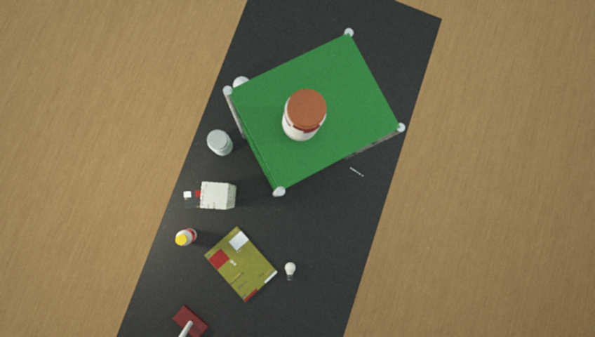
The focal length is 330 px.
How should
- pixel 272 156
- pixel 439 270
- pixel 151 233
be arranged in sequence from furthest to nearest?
pixel 439 270, pixel 151 233, pixel 272 156

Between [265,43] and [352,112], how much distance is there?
0.61m

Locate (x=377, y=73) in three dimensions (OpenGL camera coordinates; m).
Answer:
(0.277, 0.331, -1.135)

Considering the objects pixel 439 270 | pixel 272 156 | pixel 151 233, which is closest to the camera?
pixel 272 156

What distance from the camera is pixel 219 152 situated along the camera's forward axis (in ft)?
3.26

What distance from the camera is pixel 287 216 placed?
1064mm

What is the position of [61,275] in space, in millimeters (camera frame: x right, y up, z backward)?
(-1303, -591, -1801)

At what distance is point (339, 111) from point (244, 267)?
0.63 meters

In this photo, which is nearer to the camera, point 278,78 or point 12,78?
point 278,78

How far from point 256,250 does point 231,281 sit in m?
0.12

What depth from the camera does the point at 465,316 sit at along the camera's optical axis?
1.98 metres

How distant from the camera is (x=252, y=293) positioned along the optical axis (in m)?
1.02

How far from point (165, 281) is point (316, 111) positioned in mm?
801

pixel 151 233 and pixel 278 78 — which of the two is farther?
pixel 151 233

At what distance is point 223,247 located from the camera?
1.03 m

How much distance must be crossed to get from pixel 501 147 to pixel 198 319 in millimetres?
2039

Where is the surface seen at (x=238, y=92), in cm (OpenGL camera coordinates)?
(-11.0, 14.3, -61.5)

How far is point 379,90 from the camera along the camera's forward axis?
640 mm

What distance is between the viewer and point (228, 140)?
0.97 metres

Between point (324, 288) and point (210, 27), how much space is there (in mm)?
1688

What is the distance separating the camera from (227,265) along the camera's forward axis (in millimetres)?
1025

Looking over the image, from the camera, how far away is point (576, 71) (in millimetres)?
2194
